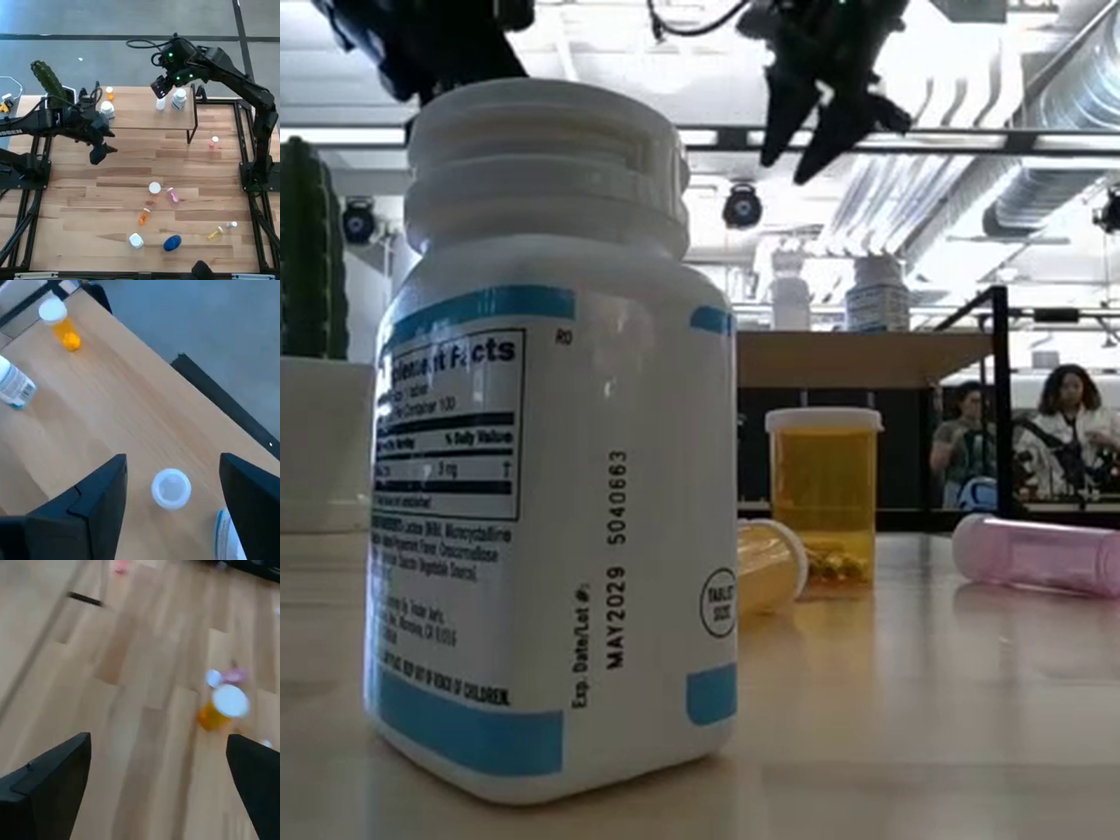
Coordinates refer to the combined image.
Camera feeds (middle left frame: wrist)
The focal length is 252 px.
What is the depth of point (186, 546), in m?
0.238
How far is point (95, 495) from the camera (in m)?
0.068
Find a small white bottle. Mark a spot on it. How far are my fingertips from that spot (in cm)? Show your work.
Where the fingertips would meet: at (178, 463), depth ≈ 10.9 cm
Small white bottle: at (171, 489), depth ≈ 19.6 cm
Ahead = object depth − fingertip depth = 19.6 − 10.9 = 8.7 cm
Right of the fingertips ≈ 0.3 cm
Down from the fingertips ≈ 3.5 cm
Distance = √(ahead² + right² + down²) = √(8.7² + 0.3² + 3.5²) = 9.4 cm
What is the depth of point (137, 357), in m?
0.289
